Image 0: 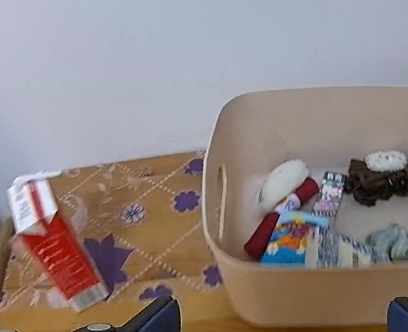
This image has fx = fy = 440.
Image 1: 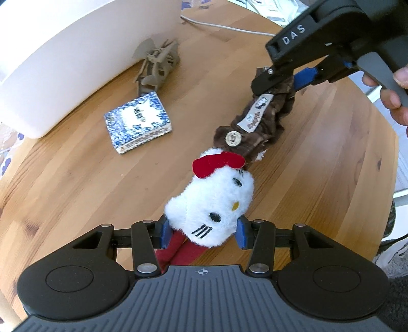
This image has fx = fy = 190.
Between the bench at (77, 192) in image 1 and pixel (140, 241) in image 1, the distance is 173 mm.
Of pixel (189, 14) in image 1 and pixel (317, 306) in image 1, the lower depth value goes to pixel (317, 306) in image 1.
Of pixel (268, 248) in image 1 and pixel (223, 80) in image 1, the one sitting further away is pixel (223, 80) in image 1.
